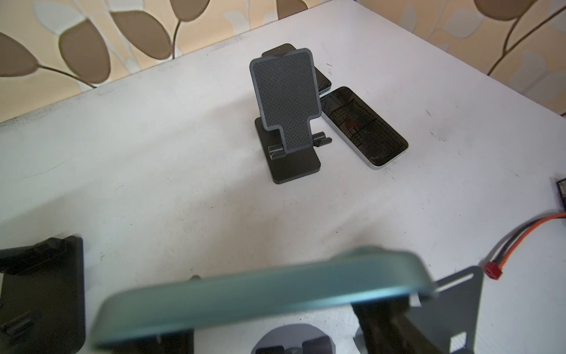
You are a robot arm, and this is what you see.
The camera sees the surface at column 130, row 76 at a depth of 0.380 m.
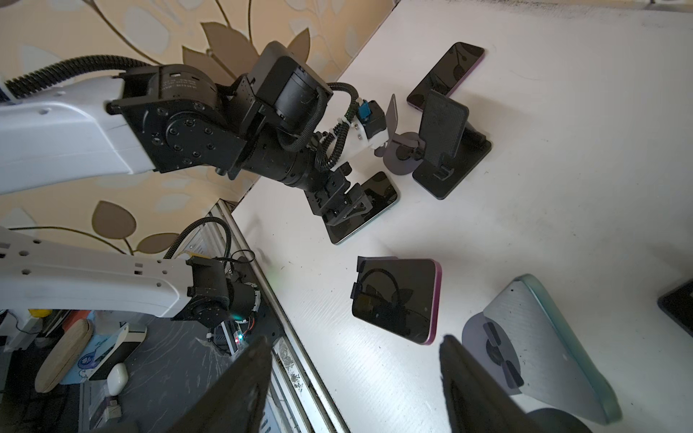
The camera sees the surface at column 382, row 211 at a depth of 0.422 m.
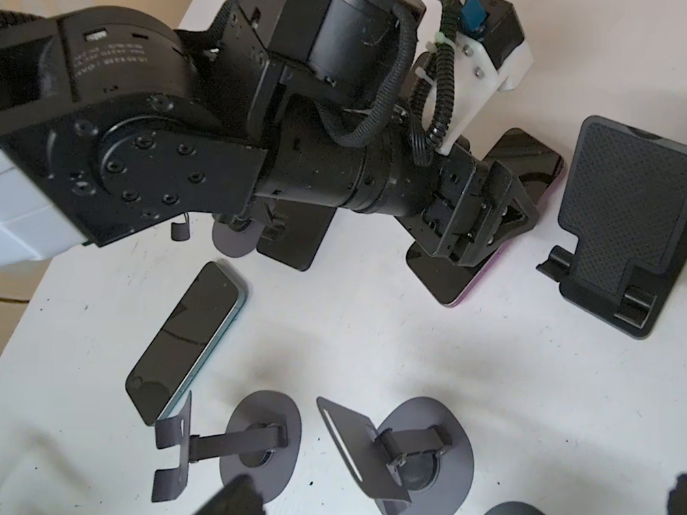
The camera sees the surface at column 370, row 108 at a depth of 0.230 m.
